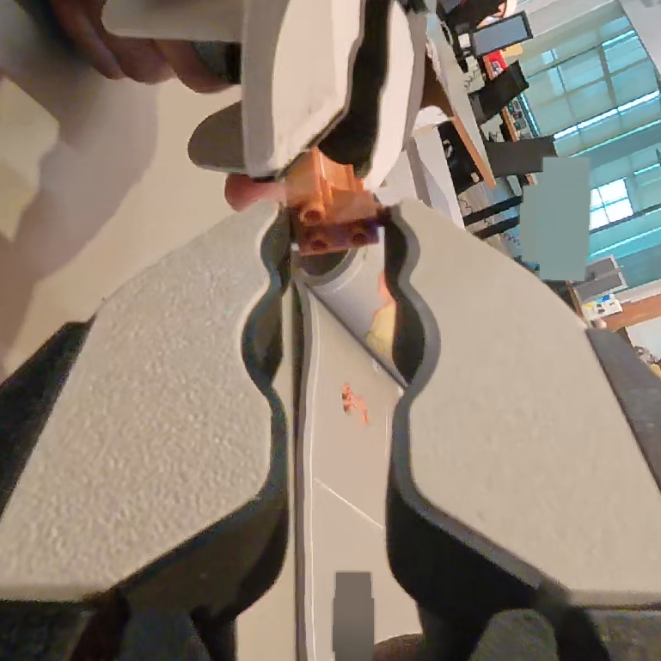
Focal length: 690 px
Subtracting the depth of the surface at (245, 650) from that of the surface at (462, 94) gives 2823 millimetres.
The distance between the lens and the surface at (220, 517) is 71 millimetres.
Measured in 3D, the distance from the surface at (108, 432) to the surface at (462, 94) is 3216 millimetres.
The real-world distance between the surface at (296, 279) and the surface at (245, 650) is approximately 163 millimetres.
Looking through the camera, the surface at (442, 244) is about 112 millimetres away.
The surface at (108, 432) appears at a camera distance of 80 millimetres.
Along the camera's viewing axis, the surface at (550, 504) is 73 millimetres out.
